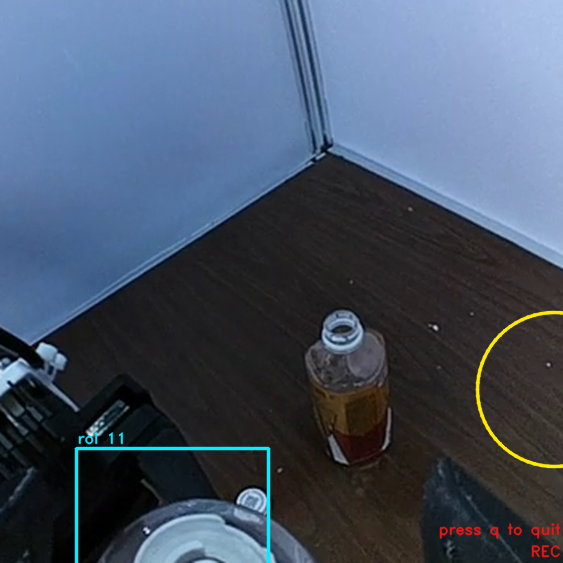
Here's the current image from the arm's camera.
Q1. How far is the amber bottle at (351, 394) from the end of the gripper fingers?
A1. 33.7 centimeters.

